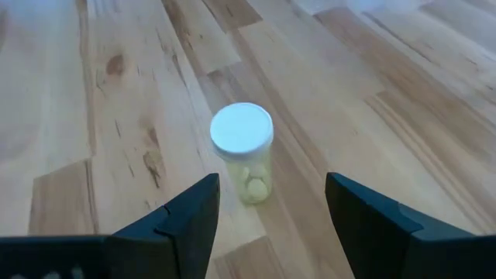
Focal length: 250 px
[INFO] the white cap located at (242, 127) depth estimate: 10.5 centimetres
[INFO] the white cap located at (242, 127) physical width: 2.6 centimetres
